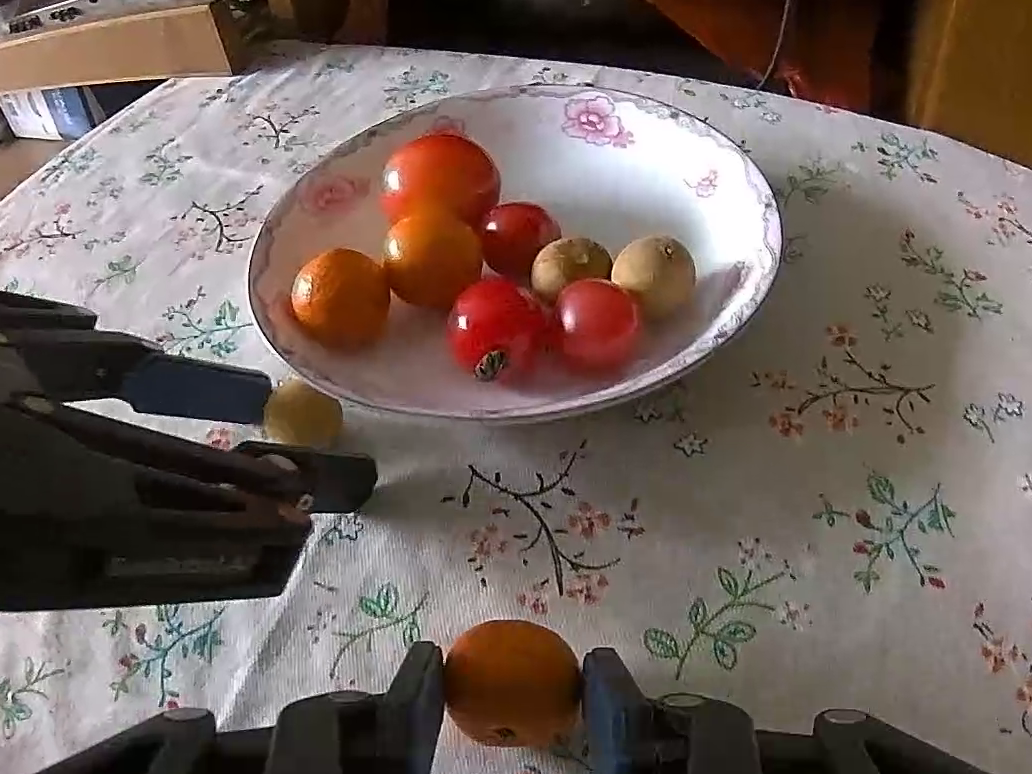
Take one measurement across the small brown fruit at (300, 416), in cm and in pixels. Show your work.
Real size: about 2.5 cm
Edges: (268, 401), (339, 436)
Size in the image = sqrt((339 - 268)^2 + (436 - 401)^2) = 79 px
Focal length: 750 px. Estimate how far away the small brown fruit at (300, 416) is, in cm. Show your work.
Distance = focal length * real size / size in the image = 750 * 2.5 / 79 = 23.7 cm
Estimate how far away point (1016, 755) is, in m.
0.150
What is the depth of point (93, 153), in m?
0.374
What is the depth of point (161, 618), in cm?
20.9
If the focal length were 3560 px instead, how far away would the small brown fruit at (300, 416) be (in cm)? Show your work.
Distance = focal length * real size / size in the image = 3560 * 2.5 / 79 = 112.7 cm
